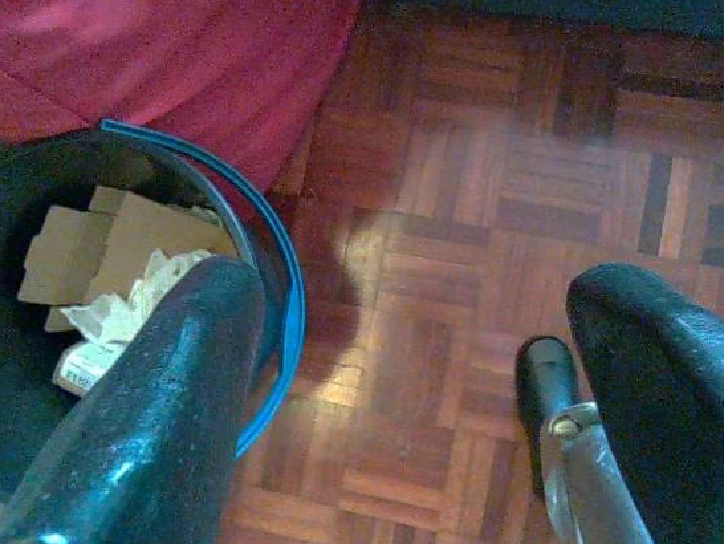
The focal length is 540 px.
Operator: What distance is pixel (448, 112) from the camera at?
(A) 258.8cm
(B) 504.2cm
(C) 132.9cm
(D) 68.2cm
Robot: (D) 68.2cm
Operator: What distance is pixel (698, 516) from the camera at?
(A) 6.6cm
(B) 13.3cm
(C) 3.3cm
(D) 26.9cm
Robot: (A) 6.6cm
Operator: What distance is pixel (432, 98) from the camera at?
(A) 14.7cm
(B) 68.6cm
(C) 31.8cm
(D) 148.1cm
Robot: (B) 68.6cm
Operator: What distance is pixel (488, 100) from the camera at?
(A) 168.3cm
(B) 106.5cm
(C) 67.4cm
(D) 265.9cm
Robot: (C) 67.4cm
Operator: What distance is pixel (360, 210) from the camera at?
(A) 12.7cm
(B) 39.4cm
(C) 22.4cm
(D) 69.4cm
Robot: (D) 69.4cm
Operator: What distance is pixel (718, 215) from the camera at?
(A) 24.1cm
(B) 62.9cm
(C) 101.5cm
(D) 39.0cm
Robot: (B) 62.9cm
